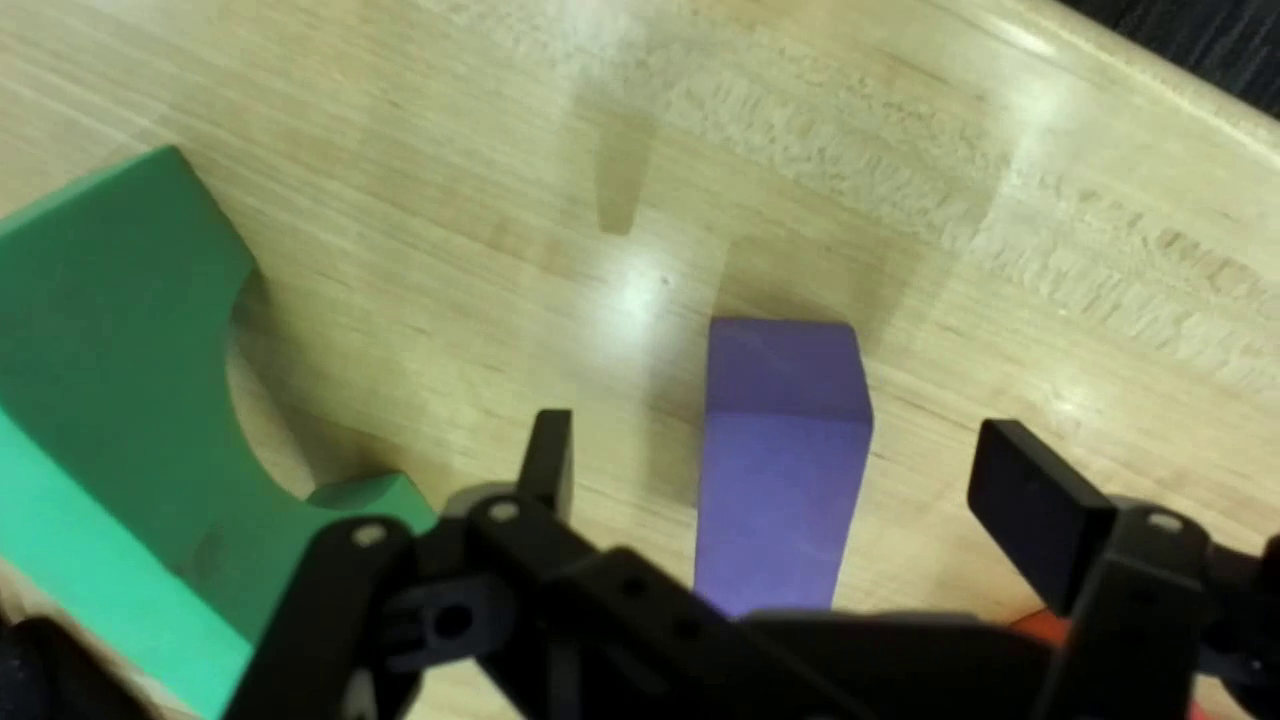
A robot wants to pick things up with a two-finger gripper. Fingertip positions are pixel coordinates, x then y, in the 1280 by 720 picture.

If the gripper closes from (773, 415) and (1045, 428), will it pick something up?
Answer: No

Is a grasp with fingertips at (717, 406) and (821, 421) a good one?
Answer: No

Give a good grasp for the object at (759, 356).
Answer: [[662, 426], [879, 441]]

